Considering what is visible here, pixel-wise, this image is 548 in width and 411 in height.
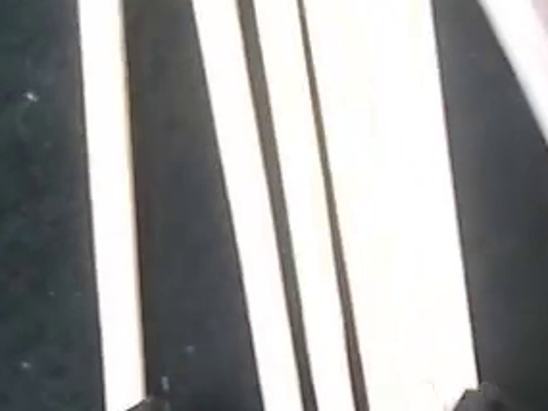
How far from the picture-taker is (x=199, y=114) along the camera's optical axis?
0.424ft

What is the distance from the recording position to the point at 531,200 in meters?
0.139

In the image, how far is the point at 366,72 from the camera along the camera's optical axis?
0.131 m

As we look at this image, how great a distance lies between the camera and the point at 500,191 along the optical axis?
0.138 metres

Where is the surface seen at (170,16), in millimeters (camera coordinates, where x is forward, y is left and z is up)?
(126, 15, 27)

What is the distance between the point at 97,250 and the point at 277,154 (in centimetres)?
3.1

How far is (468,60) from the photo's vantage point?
0.132 m

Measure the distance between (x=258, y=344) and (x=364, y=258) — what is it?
22mm

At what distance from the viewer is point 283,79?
13.0 centimetres

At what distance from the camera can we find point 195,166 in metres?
0.131

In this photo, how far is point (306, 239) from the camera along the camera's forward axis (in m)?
0.136

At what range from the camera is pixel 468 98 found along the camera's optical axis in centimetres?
13.4

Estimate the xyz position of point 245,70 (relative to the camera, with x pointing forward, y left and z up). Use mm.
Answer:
(129, 4, 20)

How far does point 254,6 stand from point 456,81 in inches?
1.26

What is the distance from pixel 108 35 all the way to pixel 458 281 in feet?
0.216

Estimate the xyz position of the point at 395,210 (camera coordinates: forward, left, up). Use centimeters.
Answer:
(13.6, -1.9, -0.1)

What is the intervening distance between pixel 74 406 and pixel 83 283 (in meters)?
0.021

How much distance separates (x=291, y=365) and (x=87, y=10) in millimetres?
63
